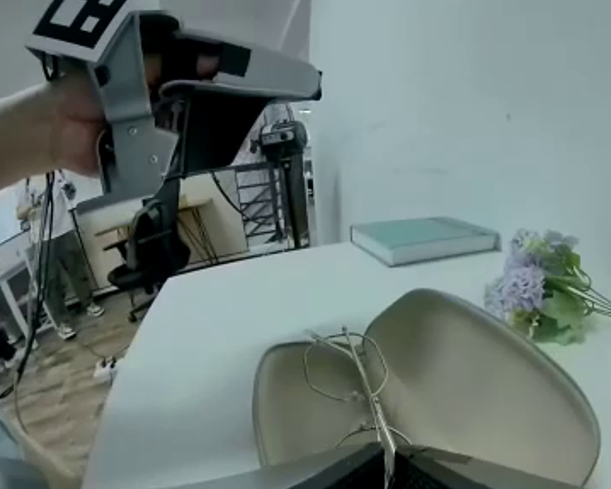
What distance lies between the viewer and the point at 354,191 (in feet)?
3.790

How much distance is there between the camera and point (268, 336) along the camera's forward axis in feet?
0.845

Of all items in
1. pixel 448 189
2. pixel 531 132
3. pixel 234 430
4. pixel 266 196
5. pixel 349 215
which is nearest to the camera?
pixel 234 430

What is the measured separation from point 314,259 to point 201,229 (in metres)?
3.406

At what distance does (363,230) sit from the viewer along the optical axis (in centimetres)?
48.8

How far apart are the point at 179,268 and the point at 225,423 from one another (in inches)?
94.27

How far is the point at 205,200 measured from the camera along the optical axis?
3407mm

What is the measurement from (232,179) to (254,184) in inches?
11.85

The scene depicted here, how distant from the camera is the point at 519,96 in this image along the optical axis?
335 millimetres

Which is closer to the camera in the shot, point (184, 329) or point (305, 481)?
point (305, 481)

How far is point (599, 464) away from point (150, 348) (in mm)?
420

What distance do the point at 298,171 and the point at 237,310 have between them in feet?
3.769

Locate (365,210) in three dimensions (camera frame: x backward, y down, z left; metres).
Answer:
(-1.065, -0.145, -0.236)

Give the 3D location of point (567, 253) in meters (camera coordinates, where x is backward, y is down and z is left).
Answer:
(-0.162, -0.009, -0.235)

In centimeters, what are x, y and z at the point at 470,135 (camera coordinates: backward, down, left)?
(-46.2, -24.5, -31.4)

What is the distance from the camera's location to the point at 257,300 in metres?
0.341

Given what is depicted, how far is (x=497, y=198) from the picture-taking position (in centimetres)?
40.3

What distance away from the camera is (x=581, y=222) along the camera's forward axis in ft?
0.792

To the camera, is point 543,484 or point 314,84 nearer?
point 543,484

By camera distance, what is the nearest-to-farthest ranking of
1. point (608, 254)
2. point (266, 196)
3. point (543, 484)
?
1. point (543, 484)
2. point (608, 254)
3. point (266, 196)

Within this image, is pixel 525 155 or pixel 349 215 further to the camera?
pixel 349 215

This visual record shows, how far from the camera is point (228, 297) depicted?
367mm

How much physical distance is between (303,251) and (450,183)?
361mm
